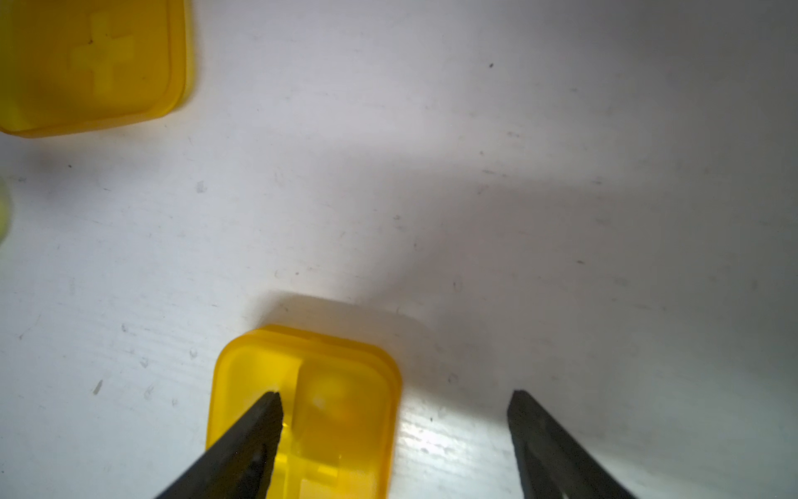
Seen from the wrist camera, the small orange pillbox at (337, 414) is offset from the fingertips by 0.9 inches left.
